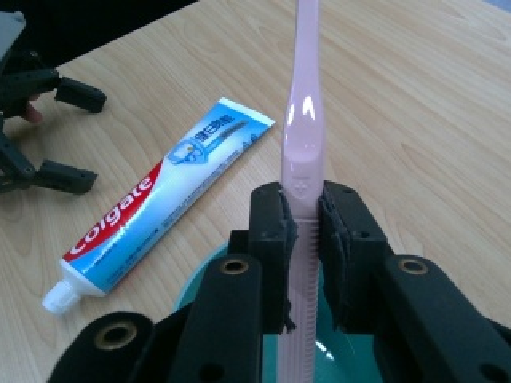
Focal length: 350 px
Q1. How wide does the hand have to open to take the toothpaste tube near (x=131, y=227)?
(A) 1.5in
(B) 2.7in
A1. A

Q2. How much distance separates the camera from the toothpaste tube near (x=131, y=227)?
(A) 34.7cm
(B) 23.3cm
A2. B

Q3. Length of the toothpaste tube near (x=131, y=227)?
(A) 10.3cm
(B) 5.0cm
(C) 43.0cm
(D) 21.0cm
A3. D

